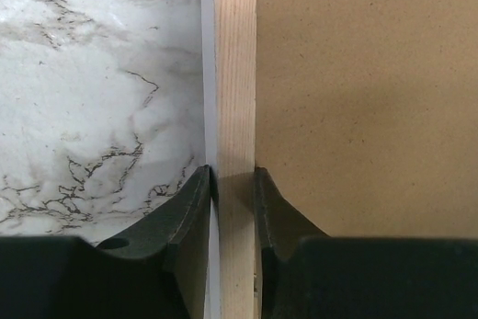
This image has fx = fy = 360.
Query: Quick one: fingertip distance to the brown backing board located at [398, 13]? Roughly is fine.
Result: 10 centimetres
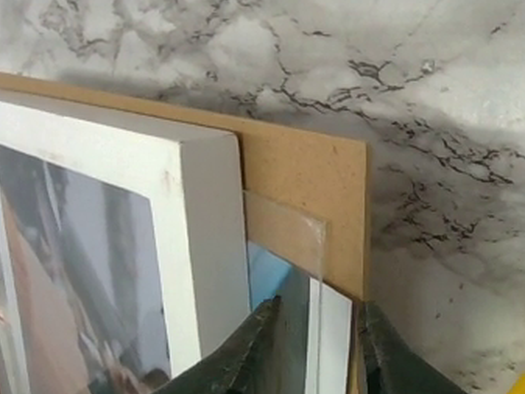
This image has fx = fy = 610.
Query: Quick one: fingertip distance to the brown backing board located at [312, 172]? Roughly is fine.
Result: 4 centimetres
